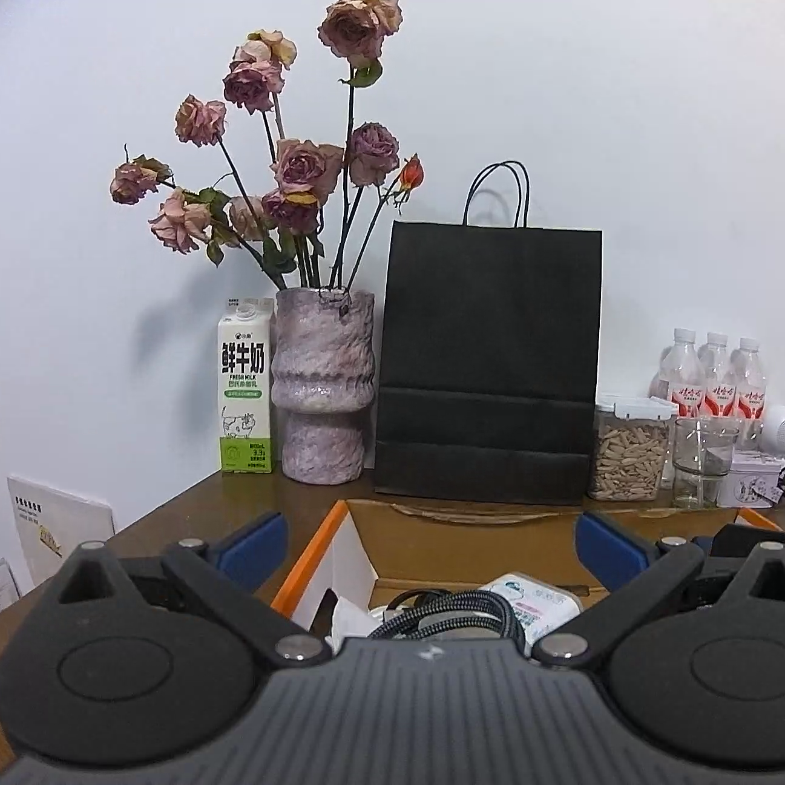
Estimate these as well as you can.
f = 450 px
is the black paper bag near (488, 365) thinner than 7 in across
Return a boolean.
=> False
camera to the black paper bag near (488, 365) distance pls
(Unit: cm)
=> 51.3 cm
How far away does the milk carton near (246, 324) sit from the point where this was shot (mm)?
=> 543 mm
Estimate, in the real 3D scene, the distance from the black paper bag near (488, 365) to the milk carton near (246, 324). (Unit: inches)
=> 12.2 in
